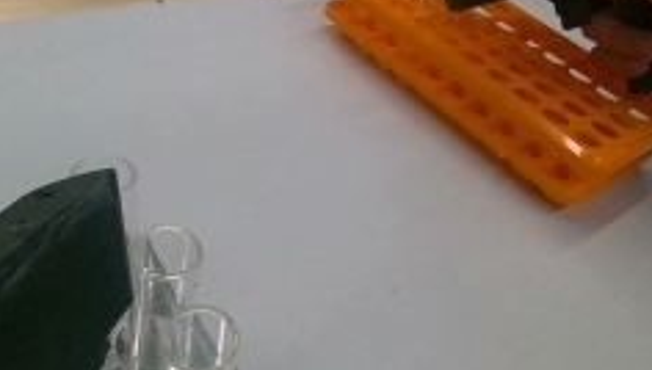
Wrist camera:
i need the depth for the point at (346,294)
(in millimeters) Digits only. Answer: 277
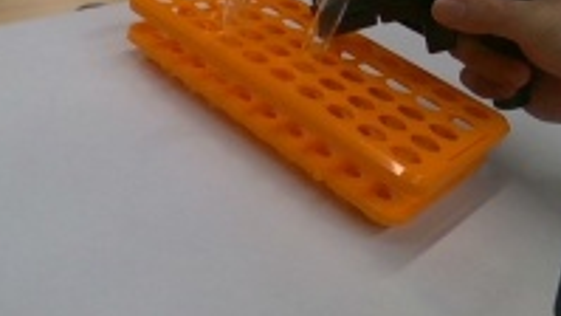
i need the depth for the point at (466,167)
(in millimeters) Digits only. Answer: 375
